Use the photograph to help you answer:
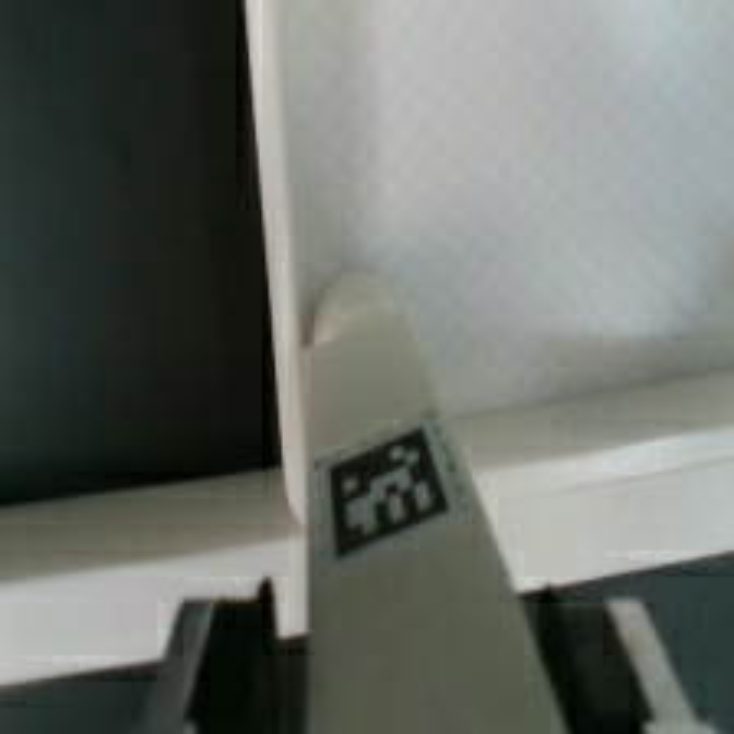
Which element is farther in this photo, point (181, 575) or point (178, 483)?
point (178, 483)

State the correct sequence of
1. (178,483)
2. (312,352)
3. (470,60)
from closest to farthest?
1. (312,352)
2. (470,60)
3. (178,483)

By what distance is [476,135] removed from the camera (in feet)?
0.565

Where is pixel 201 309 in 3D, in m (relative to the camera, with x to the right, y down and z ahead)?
(-0.058, -0.010, 0.176)

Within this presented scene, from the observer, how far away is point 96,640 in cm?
16.4

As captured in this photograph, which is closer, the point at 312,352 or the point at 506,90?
the point at 312,352

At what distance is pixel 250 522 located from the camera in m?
0.172

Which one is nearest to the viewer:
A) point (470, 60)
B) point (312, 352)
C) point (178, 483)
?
point (312, 352)

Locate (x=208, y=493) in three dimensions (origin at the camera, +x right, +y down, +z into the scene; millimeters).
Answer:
(-58, 26, 182)

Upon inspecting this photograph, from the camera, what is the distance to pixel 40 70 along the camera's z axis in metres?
0.157

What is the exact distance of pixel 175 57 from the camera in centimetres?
16.0

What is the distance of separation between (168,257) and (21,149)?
0.153 feet

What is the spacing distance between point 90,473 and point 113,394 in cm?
1.9

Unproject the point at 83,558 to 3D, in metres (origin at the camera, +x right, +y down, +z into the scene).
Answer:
(-0.091, 0.035, 0.164)

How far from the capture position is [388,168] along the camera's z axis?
0.171 meters

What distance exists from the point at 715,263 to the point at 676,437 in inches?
1.72

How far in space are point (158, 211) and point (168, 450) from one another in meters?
0.048

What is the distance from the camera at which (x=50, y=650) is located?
6.40 inches

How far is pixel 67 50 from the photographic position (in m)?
0.157

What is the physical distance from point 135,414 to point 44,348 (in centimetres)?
3.1

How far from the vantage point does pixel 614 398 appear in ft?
0.632

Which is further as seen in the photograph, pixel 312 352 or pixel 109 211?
pixel 109 211

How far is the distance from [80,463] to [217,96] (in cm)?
8.8
